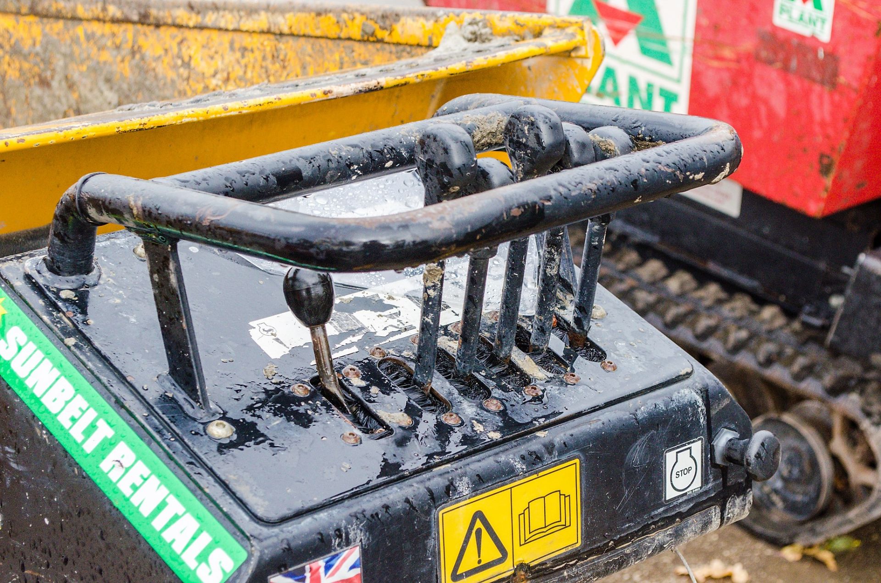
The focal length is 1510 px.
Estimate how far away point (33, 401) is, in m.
1.19
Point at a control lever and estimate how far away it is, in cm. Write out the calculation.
Location: (440, 186)
Edge pixels: (424, 390), (450, 123)
Apparent size = sqrt((450 - 424)**2 + (390 - 123)**2) = 268 px
Real size ~ 18.9 cm
Distance = focal length * real size / apparent size = 1510 * 18.9 / 268 = 106.5 cm
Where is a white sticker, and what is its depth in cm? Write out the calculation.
Location: (343, 325)
Edge pixels: (252, 337), (453, 311)
Apparent size = sqrt((453 - 252)**2 + (337 - 311)**2) = 203 px
Real size ~ 17.2 cm
Distance = focal length * real size / apparent size = 1510 * 17.2 / 203 = 127.9 cm
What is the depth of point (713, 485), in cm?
130.8
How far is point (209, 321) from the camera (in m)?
1.24
